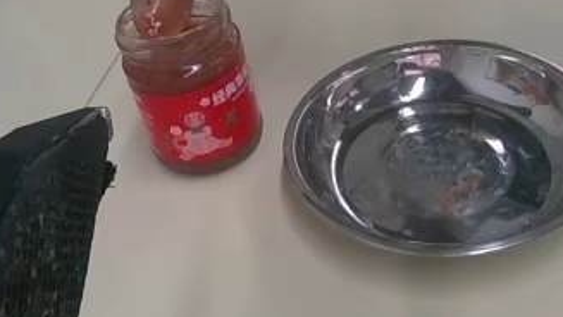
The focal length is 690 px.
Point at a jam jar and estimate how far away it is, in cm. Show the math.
Location: (190, 81)
Endpoints: (136, 102), (247, 66)
Size in pixels = sqrt((247 - 136)^2 + (102 - 66)^2) = 117 px
Actual size: about 5.4 cm
Distance from the camera = focal length * actual size / size in pixels = 690 * 5.4 / 117 = 31.8 cm
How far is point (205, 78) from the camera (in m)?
0.304
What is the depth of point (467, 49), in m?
0.338
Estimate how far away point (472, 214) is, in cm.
28.2
